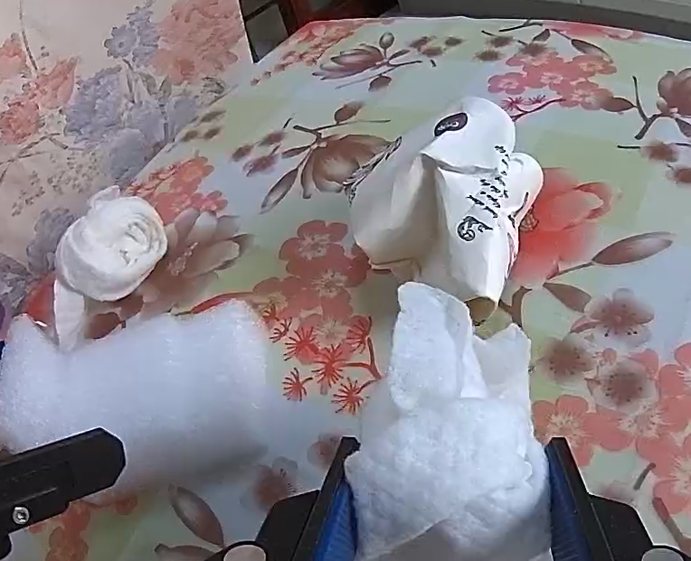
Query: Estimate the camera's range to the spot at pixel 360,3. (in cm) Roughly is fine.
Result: It's roughly 193 centimetres from the lens.
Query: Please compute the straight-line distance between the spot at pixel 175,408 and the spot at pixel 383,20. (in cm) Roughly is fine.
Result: Straight line: 33 centimetres.
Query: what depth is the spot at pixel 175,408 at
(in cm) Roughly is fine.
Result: Looks like 17 centimetres.
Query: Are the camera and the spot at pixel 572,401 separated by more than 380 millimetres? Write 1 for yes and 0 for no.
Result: 0
